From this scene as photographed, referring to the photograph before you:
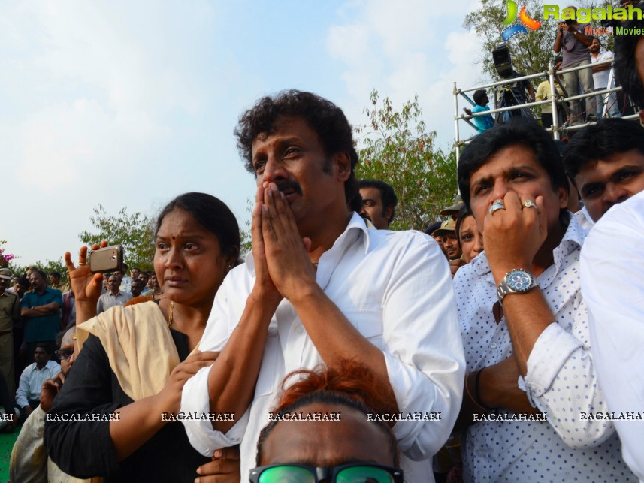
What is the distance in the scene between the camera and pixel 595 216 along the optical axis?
9.52ft

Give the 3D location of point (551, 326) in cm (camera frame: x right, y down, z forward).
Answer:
(69, 25, 164)

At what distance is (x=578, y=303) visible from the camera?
72.3 inches

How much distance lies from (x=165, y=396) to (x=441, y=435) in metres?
0.94

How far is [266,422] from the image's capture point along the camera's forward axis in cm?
160

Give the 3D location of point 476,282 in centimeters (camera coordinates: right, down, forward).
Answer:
(66, 18, 233)

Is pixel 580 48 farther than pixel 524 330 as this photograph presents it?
Yes

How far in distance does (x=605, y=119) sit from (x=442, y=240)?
9.25 ft

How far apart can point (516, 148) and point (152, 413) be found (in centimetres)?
173

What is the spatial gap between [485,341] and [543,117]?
9.49m

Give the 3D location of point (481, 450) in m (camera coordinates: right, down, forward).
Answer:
(0.56, 0.74, 1.92)

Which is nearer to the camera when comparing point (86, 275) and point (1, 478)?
point (86, 275)

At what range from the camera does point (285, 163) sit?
206cm

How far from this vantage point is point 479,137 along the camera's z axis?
7.77 ft

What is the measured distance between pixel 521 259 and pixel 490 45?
2475 cm

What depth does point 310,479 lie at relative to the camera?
121cm

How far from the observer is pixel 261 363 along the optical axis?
68.0 inches

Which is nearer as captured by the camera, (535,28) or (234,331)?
(234,331)

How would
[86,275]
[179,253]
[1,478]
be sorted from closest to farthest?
[179,253], [86,275], [1,478]

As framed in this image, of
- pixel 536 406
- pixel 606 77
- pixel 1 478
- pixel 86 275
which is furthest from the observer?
pixel 606 77

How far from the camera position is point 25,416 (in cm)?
764

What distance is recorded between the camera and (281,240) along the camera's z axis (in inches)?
69.1

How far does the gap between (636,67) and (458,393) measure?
47.4 inches
